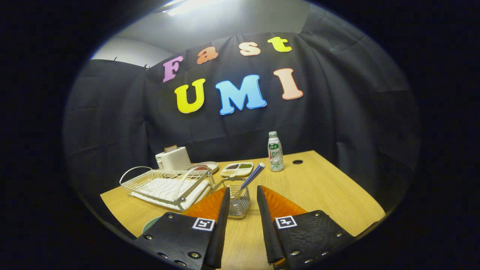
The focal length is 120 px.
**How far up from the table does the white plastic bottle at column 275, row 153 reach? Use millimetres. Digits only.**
170

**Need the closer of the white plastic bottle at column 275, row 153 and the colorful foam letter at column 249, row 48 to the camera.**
white plastic bottle

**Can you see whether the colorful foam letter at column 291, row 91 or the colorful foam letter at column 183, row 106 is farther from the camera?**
colorful foam letter at column 183, row 106

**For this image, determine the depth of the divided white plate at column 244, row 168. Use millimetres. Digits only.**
560

